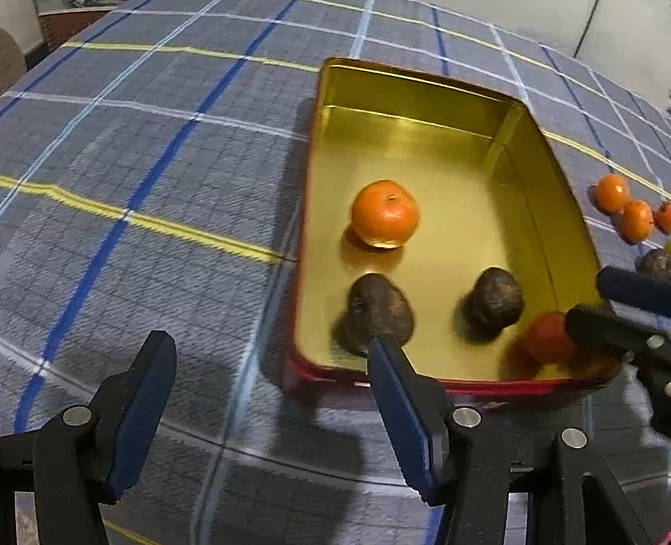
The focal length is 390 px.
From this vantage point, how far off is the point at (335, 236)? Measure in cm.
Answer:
23.4 cm
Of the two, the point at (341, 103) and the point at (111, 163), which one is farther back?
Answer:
the point at (341, 103)
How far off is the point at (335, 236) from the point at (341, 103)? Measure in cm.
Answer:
13.1 cm
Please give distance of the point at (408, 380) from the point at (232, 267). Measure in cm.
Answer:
14.2 cm
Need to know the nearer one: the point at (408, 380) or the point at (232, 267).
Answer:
the point at (408, 380)
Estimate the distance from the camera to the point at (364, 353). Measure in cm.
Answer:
19.6 cm
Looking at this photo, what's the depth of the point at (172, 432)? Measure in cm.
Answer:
16.0 cm
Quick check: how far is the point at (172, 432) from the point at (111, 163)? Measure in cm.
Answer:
19.1 cm
